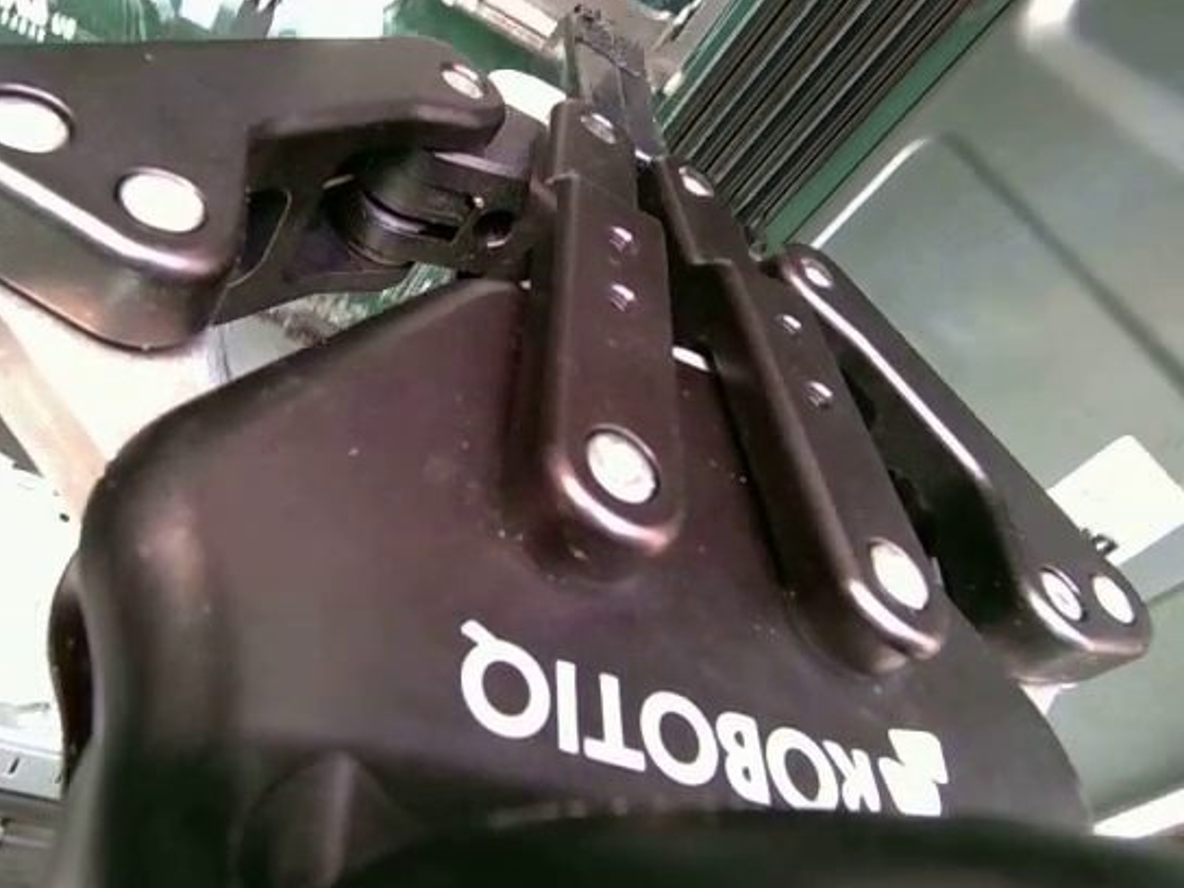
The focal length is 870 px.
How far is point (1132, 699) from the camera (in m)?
0.114
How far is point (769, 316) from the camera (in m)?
0.094
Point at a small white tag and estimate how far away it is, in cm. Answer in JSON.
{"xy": [1124, 497], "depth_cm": 12.7}
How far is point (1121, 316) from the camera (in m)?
0.139
